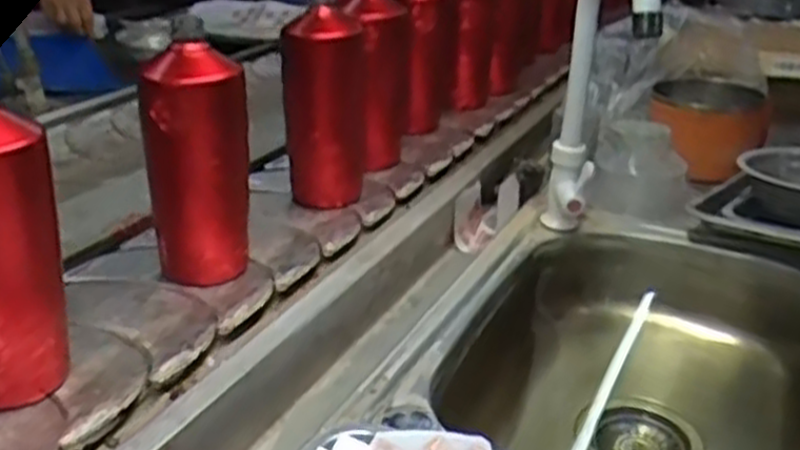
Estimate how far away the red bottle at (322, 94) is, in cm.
86.8
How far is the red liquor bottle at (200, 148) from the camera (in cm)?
69.3
